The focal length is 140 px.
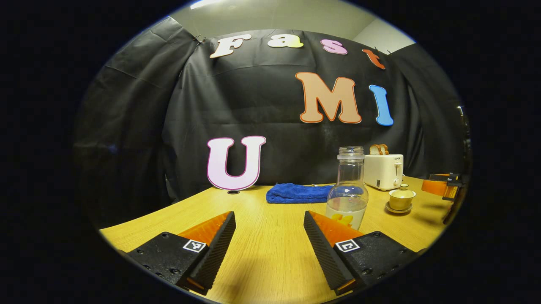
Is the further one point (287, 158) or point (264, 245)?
point (287, 158)

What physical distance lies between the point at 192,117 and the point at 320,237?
77.1 centimetres

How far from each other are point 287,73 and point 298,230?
0.799 m

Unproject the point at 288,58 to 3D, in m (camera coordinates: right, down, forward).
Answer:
(0.117, -0.668, 0.628)

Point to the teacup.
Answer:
(401,198)

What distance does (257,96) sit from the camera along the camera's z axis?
640 millimetres

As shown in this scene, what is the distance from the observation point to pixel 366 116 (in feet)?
2.047

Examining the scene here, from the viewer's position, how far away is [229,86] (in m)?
0.632

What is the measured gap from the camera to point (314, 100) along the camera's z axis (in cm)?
62.4

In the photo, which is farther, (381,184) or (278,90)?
(278,90)

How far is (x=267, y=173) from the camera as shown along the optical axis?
2.259 ft

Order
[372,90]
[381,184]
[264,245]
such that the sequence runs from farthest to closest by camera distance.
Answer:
[372,90] → [381,184] → [264,245]

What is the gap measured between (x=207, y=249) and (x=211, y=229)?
0.033 m

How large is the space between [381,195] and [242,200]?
54.1cm

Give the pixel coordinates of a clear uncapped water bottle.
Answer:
(348, 190)

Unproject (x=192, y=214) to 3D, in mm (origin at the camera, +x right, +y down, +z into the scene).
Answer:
(-225, 196, 310)

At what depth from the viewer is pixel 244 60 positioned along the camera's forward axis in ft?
2.050

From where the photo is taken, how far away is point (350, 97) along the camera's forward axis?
61.8 cm

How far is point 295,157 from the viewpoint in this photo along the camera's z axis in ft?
2.225
